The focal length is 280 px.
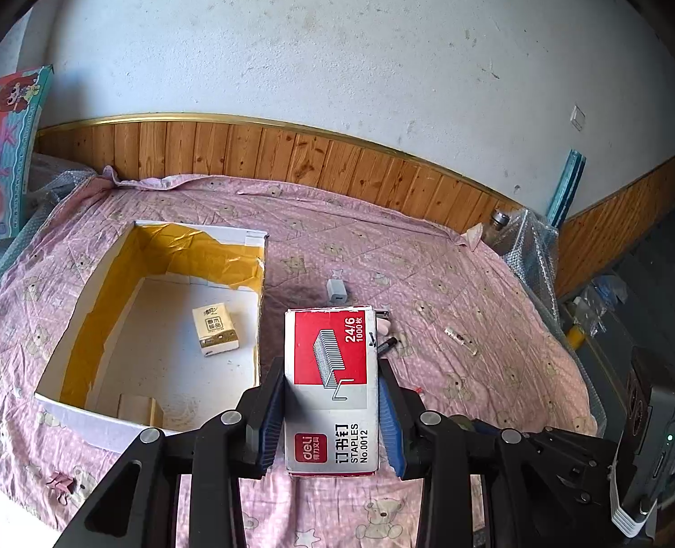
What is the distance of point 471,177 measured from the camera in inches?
32.48

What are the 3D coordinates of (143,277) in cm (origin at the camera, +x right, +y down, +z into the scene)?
(-33.8, 0.0, 39.9)

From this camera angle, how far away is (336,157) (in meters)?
0.730

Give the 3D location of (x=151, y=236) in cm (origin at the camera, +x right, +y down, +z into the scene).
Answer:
(-29.2, -6.4, 36.3)

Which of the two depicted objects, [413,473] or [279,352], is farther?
[279,352]

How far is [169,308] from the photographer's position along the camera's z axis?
381 millimetres

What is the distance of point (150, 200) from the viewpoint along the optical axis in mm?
592

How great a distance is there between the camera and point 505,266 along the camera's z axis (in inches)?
31.75

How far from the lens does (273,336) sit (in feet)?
1.329

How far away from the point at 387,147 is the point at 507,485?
0.817 meters

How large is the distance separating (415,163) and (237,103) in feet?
1.753

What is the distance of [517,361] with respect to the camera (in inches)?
20.23

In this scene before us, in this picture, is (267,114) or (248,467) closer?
(248,467)

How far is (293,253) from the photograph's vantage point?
577 mm

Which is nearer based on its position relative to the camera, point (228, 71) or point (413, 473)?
point (413, 473)

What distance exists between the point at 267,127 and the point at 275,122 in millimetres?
25

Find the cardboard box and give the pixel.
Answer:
[258,276]

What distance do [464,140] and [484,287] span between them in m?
0.461
